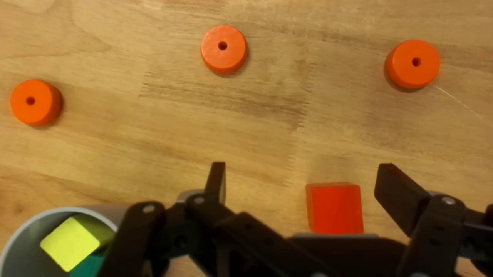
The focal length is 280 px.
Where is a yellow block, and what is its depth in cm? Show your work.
Position in the image: (83, 234)
Opposite edges: (63, 222), (89, 254)
Span in pixels = √((89 - 63)² + (254 - 222)²) = 41 px
True span ≈ 2.7 cm
Depth = focal length · true span / span in pixels = 280 · 2.7 / 41 = 18.4 cm
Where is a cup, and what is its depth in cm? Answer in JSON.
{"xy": [26, 262], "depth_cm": 17.8}
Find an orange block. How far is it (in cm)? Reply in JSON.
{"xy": [332, 197], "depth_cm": 19.1}
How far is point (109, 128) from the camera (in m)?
0.230
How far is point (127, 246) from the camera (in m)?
0.088
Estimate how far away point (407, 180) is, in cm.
13.3
